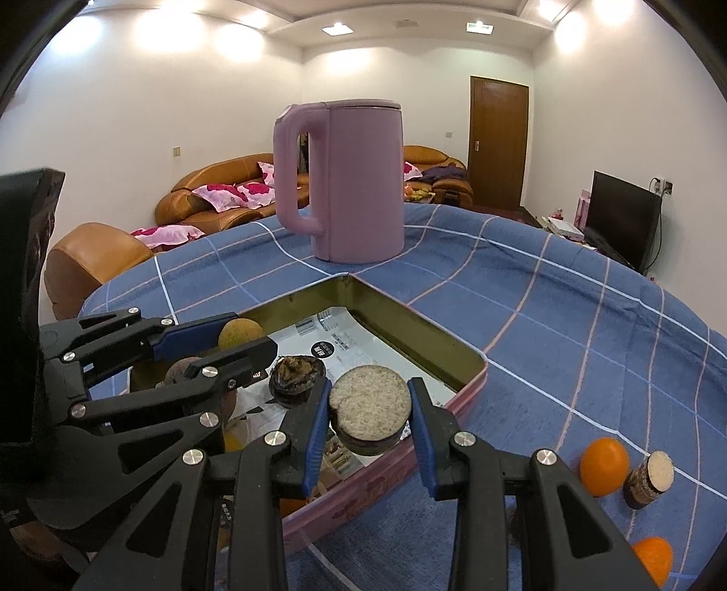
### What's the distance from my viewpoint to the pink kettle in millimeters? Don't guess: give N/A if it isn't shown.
approx. 311 mm

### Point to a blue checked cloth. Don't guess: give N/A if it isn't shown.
(568, 309)

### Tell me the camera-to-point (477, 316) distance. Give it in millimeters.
approx. 263 mm

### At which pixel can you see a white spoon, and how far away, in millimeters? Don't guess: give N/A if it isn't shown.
N/A

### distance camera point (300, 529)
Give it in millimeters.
approx. 88 mm

